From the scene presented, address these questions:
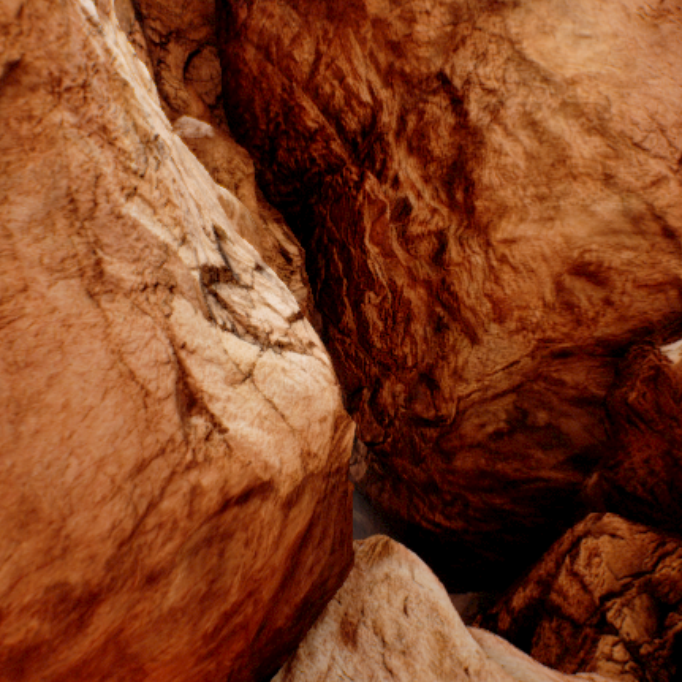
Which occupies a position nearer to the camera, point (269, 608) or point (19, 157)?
point (19, 157)

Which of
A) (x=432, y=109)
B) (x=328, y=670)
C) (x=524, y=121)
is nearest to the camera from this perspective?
(x=328, y=670)

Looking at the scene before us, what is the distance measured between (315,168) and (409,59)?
549 centimetres

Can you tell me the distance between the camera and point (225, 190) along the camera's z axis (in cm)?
1348

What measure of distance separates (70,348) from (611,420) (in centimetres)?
1518

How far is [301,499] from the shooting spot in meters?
6.77

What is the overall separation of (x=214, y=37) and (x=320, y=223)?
8552 millimetres

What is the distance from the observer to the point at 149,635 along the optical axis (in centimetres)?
525

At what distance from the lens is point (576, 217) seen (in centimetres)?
1369

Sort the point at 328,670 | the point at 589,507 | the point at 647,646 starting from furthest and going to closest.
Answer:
the point at 589,507 → the point at 647,646 → the point at 328,670

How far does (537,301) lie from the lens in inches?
573

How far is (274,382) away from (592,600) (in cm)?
916

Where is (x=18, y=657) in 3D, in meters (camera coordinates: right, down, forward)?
(-2.49, 2.44, 4.12)

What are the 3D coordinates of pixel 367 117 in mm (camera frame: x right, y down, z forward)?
(930, -7533, 16777)

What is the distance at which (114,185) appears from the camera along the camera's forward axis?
5349mm

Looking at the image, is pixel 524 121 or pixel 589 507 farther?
pixel 589 507

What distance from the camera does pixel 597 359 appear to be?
15.2m

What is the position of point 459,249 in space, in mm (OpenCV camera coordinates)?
(3581, -2778, 14955)

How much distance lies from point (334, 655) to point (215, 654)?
1.87m

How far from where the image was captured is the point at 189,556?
5.50 metres

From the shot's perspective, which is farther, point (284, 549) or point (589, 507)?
point (589, 507)

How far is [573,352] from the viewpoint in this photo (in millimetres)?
15068

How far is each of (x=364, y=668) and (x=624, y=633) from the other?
627 cm
